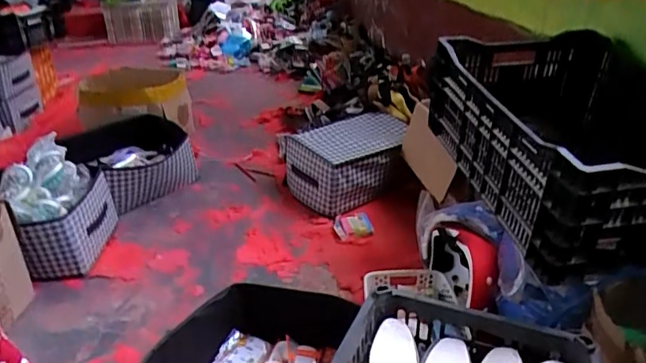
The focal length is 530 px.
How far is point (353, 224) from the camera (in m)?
1.472
